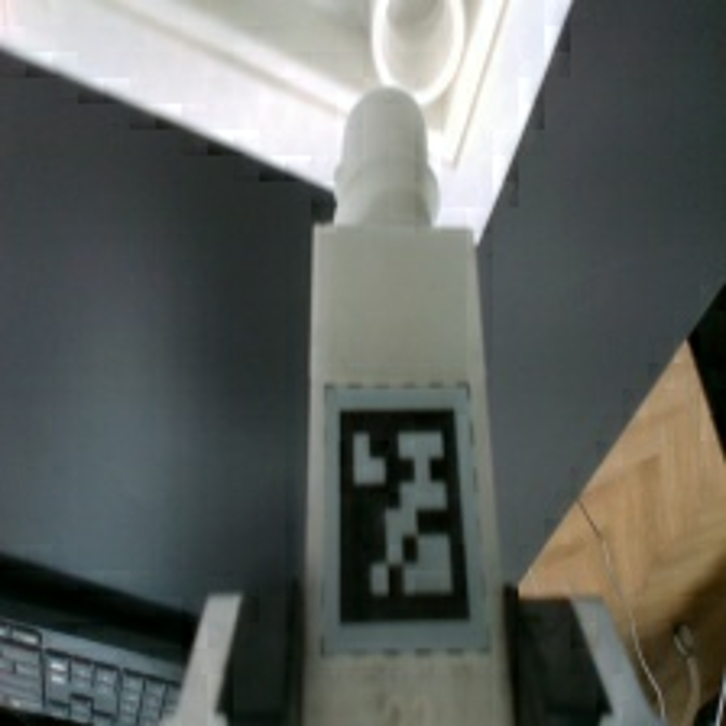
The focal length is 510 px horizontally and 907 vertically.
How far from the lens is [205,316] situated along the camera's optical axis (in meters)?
0.28

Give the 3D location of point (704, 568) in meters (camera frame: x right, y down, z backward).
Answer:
(1.304, 0.461, -1.986)

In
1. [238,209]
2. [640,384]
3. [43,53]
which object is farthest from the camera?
[640,384]

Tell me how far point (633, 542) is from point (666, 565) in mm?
213

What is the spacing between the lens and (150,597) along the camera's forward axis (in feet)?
1.39

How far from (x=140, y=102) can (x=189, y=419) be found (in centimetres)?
15.3

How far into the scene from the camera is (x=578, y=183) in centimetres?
24.6

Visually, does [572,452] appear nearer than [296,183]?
No

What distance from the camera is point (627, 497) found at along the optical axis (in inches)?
67.72

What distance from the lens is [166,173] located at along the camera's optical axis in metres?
0.24

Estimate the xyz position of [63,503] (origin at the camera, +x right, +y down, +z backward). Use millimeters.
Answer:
(-213, 58, -359)

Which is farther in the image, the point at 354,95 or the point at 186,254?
the point at 186,254

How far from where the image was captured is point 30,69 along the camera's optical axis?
216 mm

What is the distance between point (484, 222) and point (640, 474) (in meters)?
1.69

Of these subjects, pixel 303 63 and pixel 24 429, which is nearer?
pixel 303 63

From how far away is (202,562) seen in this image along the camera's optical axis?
0.40 meters

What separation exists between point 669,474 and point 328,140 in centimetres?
181.6

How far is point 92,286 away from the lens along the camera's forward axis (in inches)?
10.64

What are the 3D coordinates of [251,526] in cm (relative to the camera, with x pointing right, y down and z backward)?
(-8.6, 7.0, -37.5)

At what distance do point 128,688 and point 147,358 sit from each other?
239 mm

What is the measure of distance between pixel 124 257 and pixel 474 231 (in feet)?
0.57

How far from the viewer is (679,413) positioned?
1556 millimetres

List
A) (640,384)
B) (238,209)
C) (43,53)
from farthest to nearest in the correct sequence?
1. (640,384)
2. (238,209)
3. (43,53)
